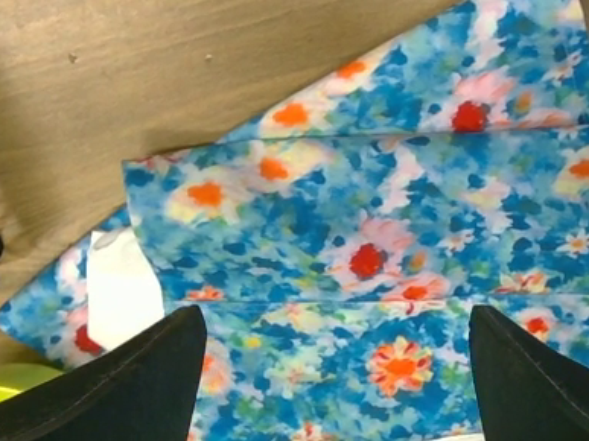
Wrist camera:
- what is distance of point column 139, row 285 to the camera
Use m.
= 0.352
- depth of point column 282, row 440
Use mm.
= 371
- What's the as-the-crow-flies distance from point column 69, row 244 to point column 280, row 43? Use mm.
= 173
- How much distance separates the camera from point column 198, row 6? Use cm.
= 31.2
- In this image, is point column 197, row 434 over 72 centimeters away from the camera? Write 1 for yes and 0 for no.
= 0
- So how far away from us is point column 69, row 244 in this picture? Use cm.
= 36.8
